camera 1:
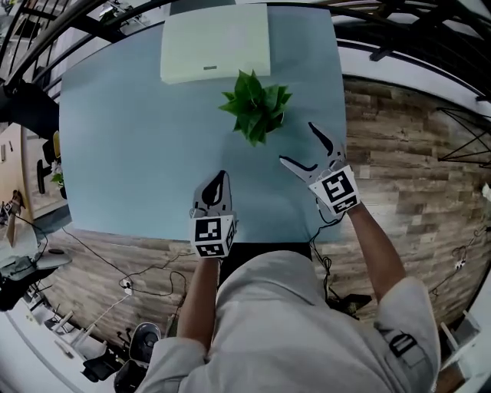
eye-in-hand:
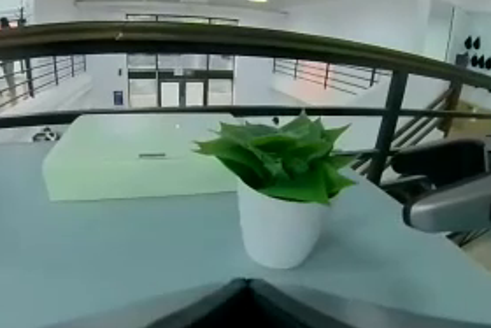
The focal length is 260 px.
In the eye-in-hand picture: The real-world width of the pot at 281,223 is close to 3 inches.
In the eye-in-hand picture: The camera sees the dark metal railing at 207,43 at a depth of 25 inches.
